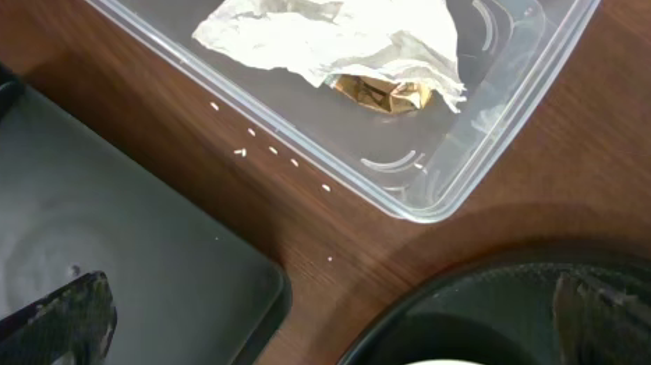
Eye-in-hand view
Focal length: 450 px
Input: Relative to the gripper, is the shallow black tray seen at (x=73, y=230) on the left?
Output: yes
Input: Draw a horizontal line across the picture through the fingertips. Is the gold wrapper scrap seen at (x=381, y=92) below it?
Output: no
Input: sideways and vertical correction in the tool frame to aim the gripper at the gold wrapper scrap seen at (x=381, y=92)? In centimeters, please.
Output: 2.9 cm to the right / 3.5 cm down
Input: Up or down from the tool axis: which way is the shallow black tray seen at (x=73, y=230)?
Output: down
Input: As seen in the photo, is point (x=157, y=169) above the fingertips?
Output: yes
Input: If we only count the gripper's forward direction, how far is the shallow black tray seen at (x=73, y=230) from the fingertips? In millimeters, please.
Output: 183 mm
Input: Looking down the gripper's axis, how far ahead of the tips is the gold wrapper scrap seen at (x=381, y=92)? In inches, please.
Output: 8.3 in
